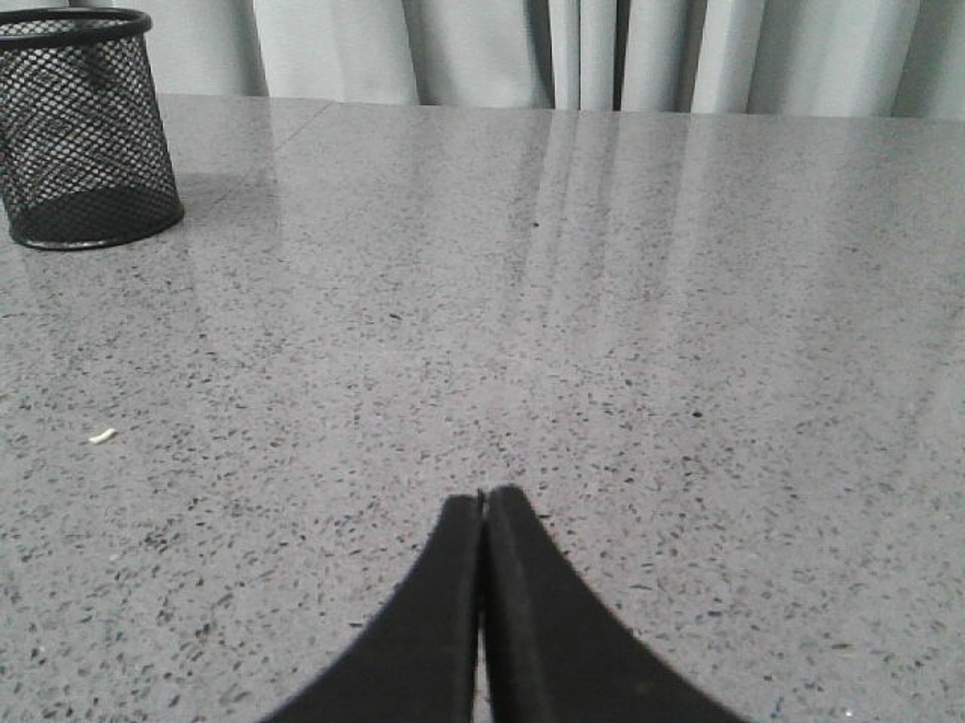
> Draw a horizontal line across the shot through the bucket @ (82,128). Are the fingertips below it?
yes
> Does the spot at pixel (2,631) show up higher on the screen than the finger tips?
no
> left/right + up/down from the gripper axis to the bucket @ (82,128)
left: 18.1 centimeters, up: 4.4 centimeters
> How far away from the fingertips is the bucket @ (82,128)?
31.5 centimeters
